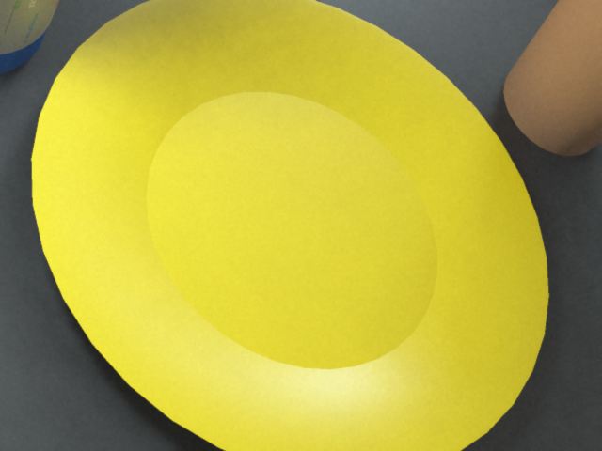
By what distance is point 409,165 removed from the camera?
616mm

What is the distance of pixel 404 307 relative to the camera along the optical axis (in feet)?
1.891

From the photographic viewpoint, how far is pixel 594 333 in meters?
0.618

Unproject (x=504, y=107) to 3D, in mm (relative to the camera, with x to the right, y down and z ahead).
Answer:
(101, -59, 667)

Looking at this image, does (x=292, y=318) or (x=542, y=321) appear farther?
(x=542, y=321)

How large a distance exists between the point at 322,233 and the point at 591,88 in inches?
5.76

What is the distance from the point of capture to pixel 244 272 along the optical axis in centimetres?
55.2

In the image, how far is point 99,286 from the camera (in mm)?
512

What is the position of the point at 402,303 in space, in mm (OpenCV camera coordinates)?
(43, 34, 577)

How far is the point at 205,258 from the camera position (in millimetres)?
548

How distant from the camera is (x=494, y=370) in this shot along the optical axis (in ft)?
1.862

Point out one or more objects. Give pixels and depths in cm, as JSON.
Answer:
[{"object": "plate", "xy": [289, 229], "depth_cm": 57.2}]

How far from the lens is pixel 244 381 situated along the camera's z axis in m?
0.520

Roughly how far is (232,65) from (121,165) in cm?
8.1

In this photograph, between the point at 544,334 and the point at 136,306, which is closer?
the point at 136,306

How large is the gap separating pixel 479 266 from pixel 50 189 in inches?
7.64

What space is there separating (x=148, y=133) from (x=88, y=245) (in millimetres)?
67

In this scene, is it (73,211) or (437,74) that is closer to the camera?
(73,211)
